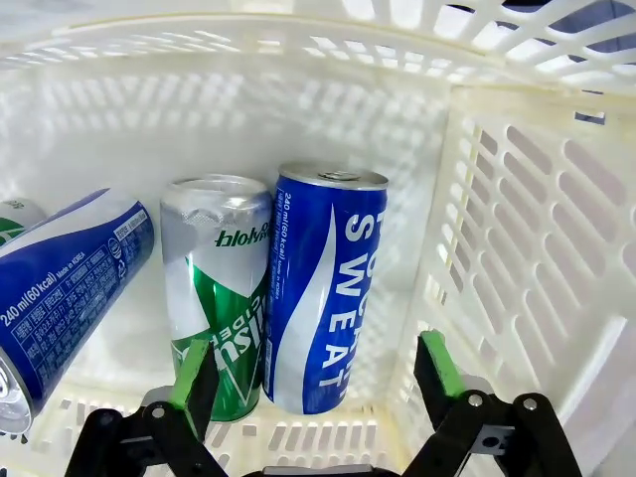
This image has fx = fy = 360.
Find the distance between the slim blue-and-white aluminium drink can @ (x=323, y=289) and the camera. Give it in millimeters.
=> In this image, the depth of the slim blue-and-white aluminium drink can @ (x=323, y=289) is roughly 155 mm.
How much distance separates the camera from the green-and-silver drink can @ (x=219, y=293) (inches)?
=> From the viewpoint of this photo, the green-and-silver drink can @ (x=219, y=293) is 6.1 in away.
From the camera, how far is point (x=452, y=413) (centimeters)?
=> Point (x=452, y=413) has a depth from the camera of 8.8 cm.
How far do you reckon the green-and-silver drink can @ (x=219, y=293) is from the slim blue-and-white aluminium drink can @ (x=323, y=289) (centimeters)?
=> distance from the green-and-silver drink can @ (x=219, y=293) to the slim blue-and-white aluminium drink can @ (x=323, y=289) is roughly 4.6 cm
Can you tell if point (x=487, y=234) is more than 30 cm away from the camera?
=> No
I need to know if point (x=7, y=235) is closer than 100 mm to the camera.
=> No
